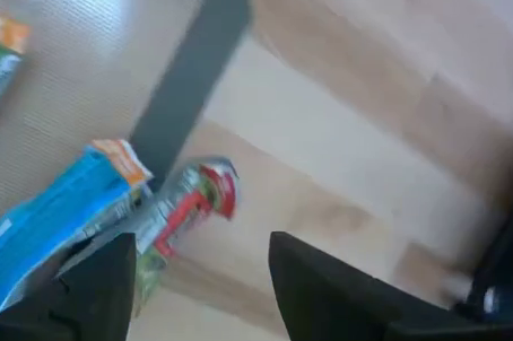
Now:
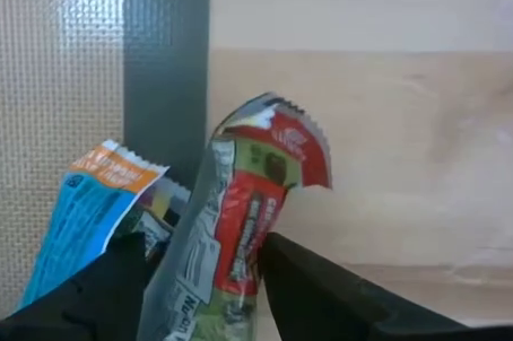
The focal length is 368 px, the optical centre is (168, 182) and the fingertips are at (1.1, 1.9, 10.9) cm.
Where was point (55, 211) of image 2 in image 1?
[75, 167]
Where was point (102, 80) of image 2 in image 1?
[133, 96]
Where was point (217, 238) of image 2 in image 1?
[167, 219]
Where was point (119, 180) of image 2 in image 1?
[122, 168]
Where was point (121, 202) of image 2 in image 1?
[120, 186]
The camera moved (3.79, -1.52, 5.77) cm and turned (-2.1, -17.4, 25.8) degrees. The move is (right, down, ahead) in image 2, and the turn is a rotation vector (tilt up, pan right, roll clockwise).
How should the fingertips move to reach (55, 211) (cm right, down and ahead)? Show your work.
Same point in image 1: (75, 167)
Lens distortion: small
Without the rotation = (75, 167) rotated by (2.1, 17.4, -25.8) degrees = (185, 171)
Parallax in x = 185 - 55 = 130 px
Pixels from centre = 185 - 168 = 17 px
Depth = (focal length * move right - pixels from centre * move ahead) / parallax = (368 * 3.79 - 17 * 5.77) / 130 = (1394.72 - 98.09) / 130 = 1296.63 / 130 = 10.0 cm
Right of the camera = (x - centre x) * depth / focal length = (55 - 168) * 10.0 / 368 = -3.1 cm
Down from the camera = (y - centre y) * depth / focal length = (211 - 182) * 10.0 / 368 = 0.8 cm
Offset = (right, down, depth) - fingertips = (-3.1, 0.8, 10.0) - (1.1, 1.9, 10.9) = (-4.2, -1.1, -0.9) cm
Would closing now pinch that exact spot? maybe
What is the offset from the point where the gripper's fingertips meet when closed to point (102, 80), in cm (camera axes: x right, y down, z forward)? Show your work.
Same point in image 1: (133, 96)
Lens distortion: small
Without the rotation = (133, 96) rotated by (2.1, 17.4, -25.8) degrees = (204, 81)
Parallax in x = 204 - 102 = 102 px
Pixels from centre = 204 - 168 = 36 px
Depth = (focal length * move right - pixels from centre * move ahead) / parallax = (368 * 3.79 - 36 * 5.77) / 102 = (1394.72 - 207.72) / 102 = 1187 / 102 = 11.6 cm
Right of the camera = (x - centre x) * depth / focal length = (102 - 168) * 11.6 / 368 = -2.1 cm
Down from the camera = (y - centre y) * depth / focal length = (80 - 182) * 11.6 / 368 = -3.2 cm
Offset = (right, down, depth) - fingertips = (-2.1, -3.2, 11.6) - (1.1, 1.9, 10.9) = (-3.2, -5.1, 0.7) cm
Would closing now pinch that exact spot? no
